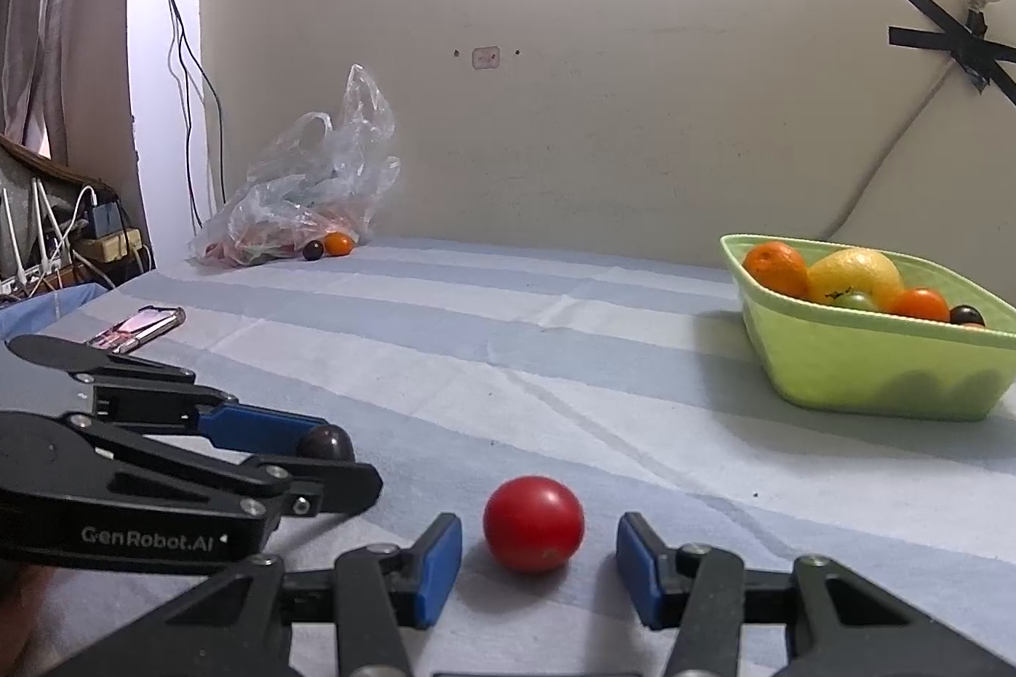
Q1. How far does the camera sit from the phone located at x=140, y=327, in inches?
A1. 14.4 in

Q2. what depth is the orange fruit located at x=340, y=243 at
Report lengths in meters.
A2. 0.563 m

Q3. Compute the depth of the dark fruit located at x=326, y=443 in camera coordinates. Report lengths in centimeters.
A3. 18.5 cm

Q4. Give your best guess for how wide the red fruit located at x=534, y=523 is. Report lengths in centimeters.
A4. 2.7 cm

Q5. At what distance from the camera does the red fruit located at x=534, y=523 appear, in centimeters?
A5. 13.4 cm

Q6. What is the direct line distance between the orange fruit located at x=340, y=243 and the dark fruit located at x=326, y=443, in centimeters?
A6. 44.7 cm

